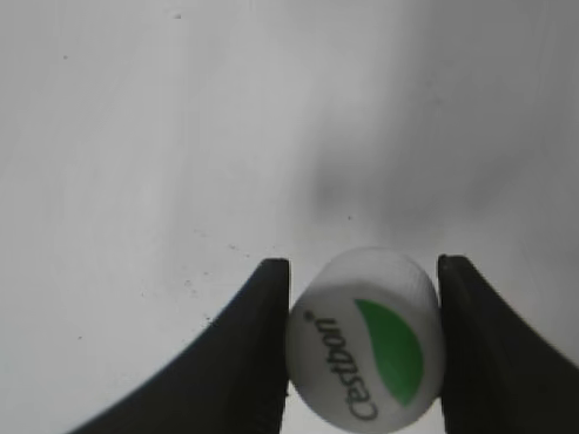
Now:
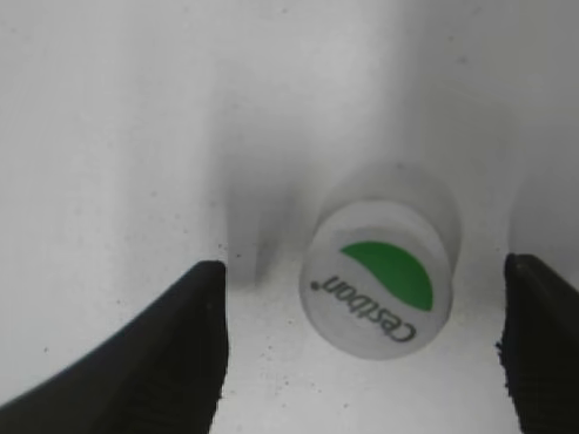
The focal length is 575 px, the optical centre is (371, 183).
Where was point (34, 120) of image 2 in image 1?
[79, 136]
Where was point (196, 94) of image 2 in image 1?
[218, 117]
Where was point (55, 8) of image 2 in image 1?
[104, 44]
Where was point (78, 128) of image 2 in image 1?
[116, 144]
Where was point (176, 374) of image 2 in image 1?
on the gripper
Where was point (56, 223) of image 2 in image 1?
[91, 225]
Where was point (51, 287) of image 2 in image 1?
[81, 282]
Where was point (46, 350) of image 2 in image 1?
[72, 339]
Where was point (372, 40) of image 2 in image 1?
[365, 76]
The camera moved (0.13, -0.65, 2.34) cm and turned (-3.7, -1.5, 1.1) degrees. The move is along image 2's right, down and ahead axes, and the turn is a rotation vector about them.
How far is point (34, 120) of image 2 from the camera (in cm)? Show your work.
In image 1: (79, 136)
Lens distortion: small
Without the rotation = (79, 136) rotated by (3.7, 1.5, -1.1) degrees = (95, 105)
Disparity in x = 95 − 34 = 61 px
Pixels from centre = 95 − 371 = -276 px
Depth = (focal length × move right − pixels from centre × move ahead) / disparity = (575 × 0.13 − (-276) × 2.34) / 61 = (74.75 − (-645.84)) / 61 = 720.59 / 61 = 11.8 cm
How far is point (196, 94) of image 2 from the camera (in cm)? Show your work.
In image 1: (218, 117)
Lens distortion: small
Without the rotation = (218, 117) rotated by (3.7, 1.5, -1.1) degrees = (231, 82)
Disparity in x = 231 − 196 = 35 px
Pixels from centre = 231 − 371 = -140 px
Depth = (focal length × move right − pixels from centre × move ahead) / disparity = (575 × 0.13 − (-140) × 2.34) / 35 = (74.75 − (-327.6)) / 35 = 402.35 / 35 = 11.5 cm
